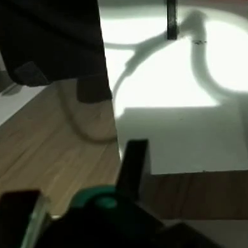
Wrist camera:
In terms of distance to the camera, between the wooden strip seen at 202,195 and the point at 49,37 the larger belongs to the wooden strip seen at 202,195.
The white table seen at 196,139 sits 46.0 cm from the camera.
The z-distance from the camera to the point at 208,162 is 46.5 cm.
